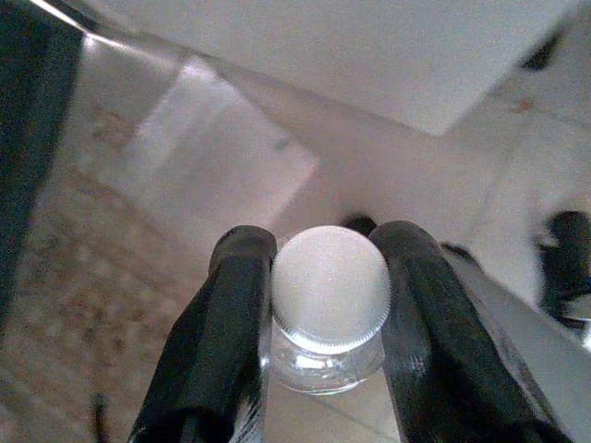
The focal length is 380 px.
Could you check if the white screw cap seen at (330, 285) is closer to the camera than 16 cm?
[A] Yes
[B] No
A
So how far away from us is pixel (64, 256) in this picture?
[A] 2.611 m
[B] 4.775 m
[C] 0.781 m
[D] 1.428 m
C
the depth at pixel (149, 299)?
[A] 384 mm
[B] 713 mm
B
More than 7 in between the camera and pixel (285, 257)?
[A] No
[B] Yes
A
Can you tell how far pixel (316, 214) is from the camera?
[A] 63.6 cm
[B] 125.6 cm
A
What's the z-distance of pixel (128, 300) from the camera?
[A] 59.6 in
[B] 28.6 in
B
